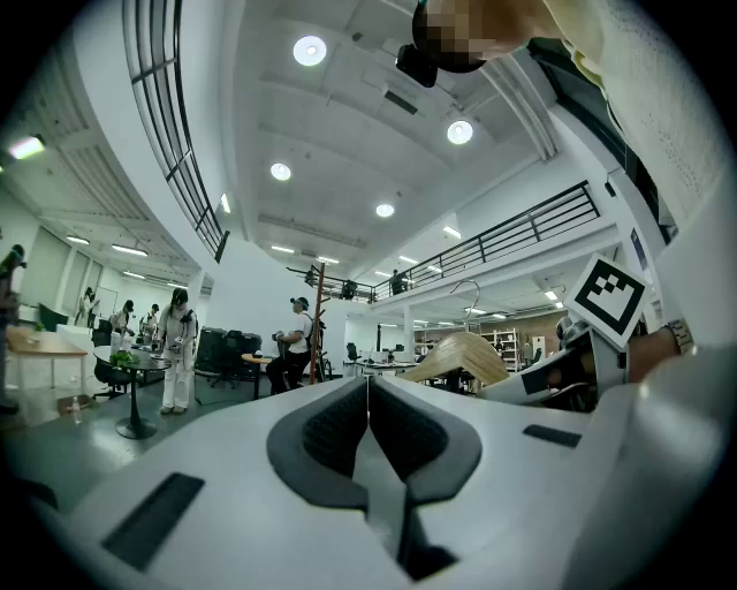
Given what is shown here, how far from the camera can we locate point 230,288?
442.3 cm

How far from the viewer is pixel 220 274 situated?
4.334 metres

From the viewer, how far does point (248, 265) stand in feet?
16.088

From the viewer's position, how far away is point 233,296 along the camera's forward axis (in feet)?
14.449
